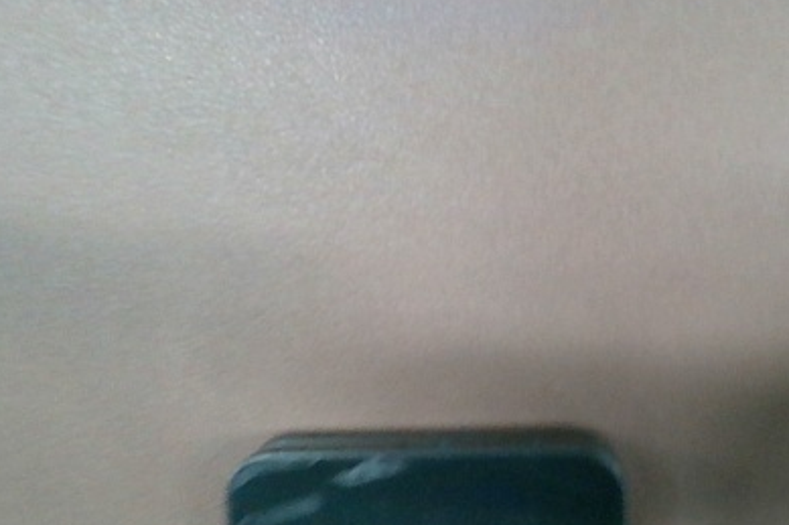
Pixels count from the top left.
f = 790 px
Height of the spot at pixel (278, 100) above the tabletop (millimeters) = 0
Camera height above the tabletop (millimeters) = 149
